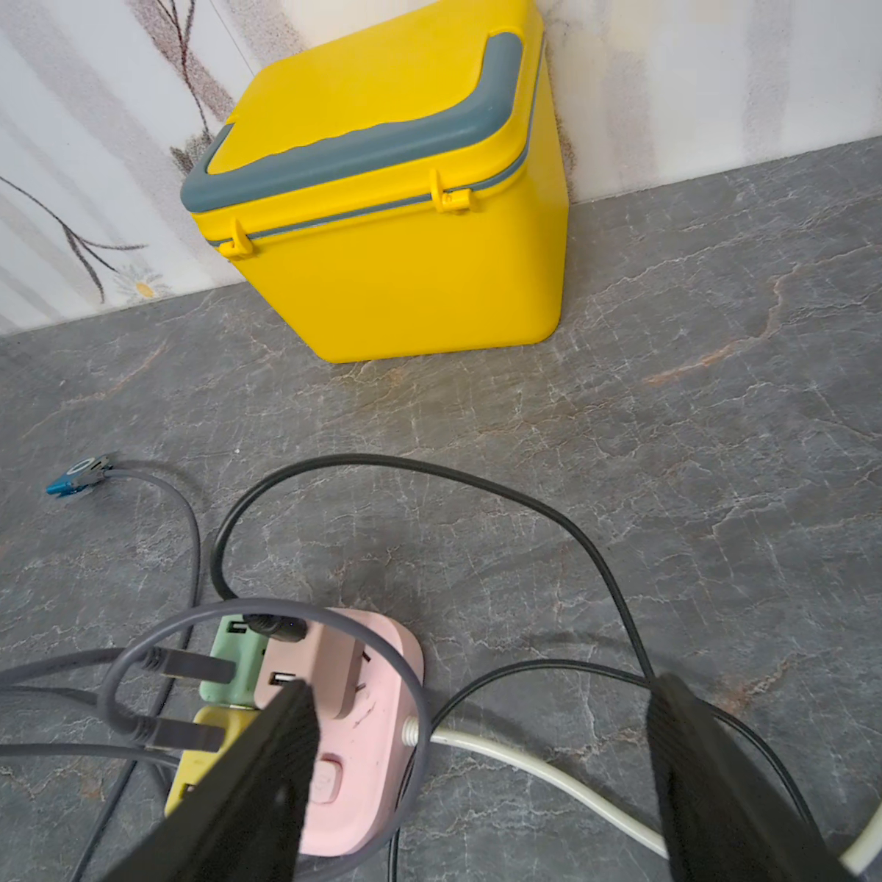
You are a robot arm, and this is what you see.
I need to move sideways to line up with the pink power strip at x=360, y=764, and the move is five centimetres left.
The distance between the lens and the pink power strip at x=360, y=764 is twenty-three centimetres.
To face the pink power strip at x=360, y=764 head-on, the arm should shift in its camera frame down.
